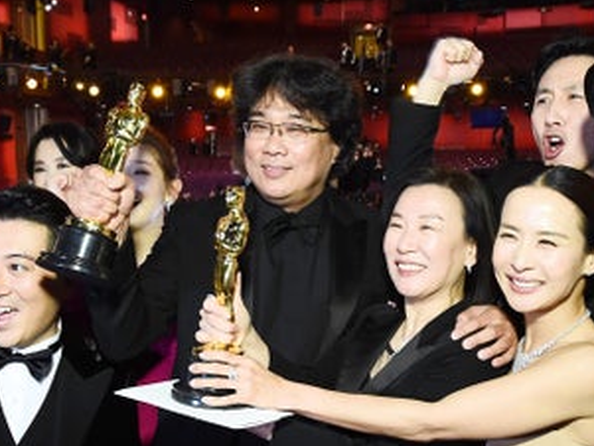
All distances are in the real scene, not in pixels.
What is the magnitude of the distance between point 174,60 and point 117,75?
13.3 ft

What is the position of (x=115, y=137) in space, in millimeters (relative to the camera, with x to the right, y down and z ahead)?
(-427, -199, 1736)

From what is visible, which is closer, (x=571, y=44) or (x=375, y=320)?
(x=375, y=320)

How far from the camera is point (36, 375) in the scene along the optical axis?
1.78 meters

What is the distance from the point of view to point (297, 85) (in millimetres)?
2113

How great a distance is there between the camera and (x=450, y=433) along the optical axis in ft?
5.00

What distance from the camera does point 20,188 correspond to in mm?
1863

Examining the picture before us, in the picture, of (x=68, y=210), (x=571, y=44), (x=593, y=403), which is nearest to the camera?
(x=593, y=403)

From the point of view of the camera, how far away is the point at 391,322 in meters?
1.97

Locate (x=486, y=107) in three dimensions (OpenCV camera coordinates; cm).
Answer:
(565, -340, 2194)

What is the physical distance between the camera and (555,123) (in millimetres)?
2477

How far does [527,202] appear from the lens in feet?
5.52

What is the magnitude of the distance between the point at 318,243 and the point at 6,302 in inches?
34.4

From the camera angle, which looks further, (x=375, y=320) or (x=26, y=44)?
(x=26, y=44)

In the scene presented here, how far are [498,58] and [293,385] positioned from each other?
21.7 metres

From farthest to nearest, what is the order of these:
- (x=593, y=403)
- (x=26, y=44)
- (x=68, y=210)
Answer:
(x=26, y=44) → (x=68, y=210) → (x=593, y=403)

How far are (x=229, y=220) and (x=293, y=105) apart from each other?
56cm

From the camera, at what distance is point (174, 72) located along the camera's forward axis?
72.7ft

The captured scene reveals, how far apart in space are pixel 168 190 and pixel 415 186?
1237 millimetres

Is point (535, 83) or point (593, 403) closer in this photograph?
point (593, 403)

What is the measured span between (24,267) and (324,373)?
81cm

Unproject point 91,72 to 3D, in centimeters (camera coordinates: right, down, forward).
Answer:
(-529, -385, 1916)

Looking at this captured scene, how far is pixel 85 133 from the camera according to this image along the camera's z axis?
2826 mm
